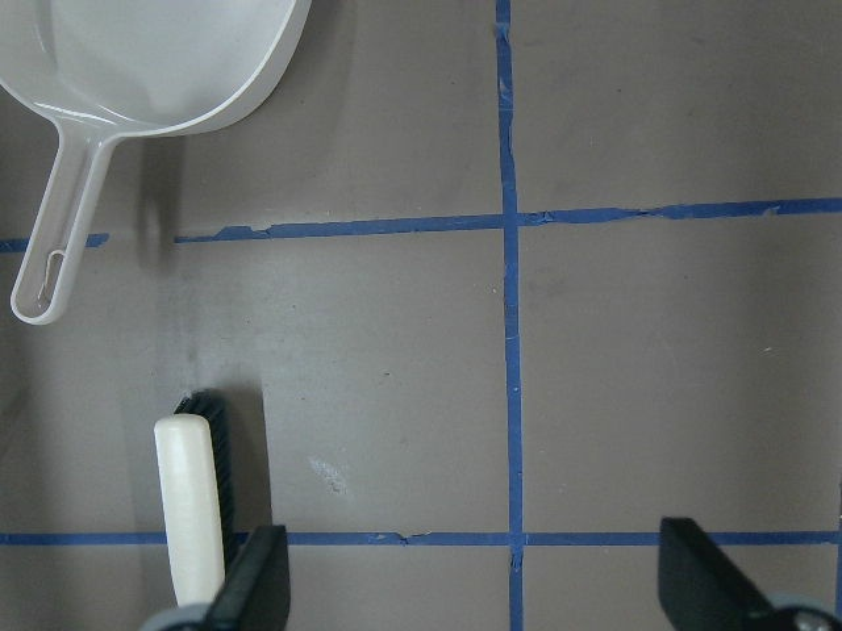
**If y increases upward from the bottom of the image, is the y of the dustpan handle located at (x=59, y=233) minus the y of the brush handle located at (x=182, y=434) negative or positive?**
positive

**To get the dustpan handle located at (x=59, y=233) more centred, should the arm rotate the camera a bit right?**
no

